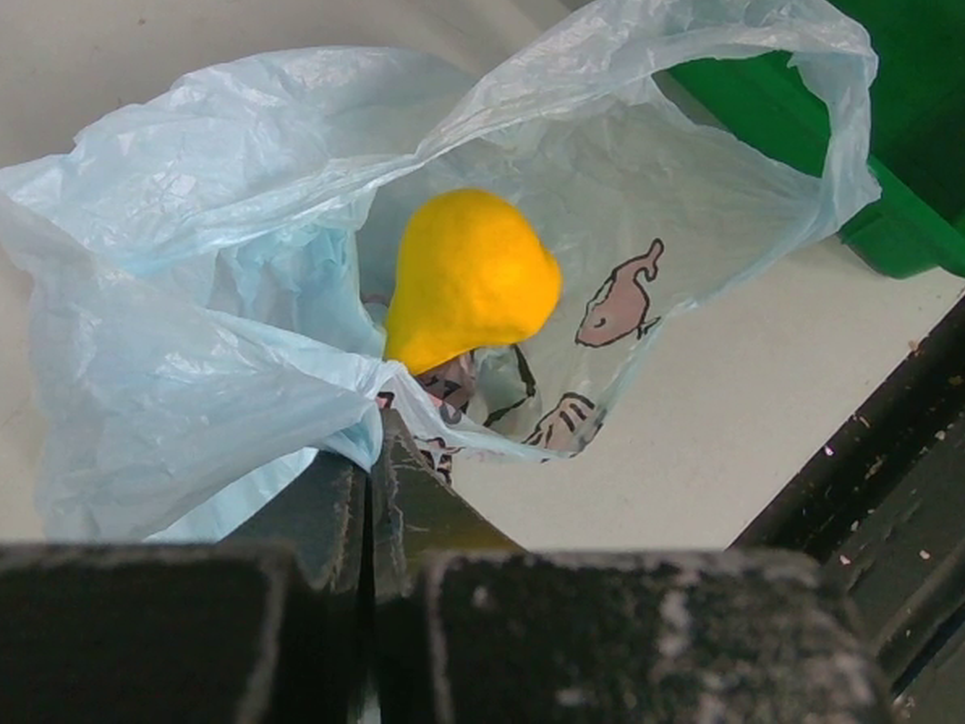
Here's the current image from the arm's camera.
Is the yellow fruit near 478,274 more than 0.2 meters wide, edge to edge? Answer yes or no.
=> No
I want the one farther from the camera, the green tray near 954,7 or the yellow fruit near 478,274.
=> I think the green tray.
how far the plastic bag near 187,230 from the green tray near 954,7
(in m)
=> roughly 0.479 meters
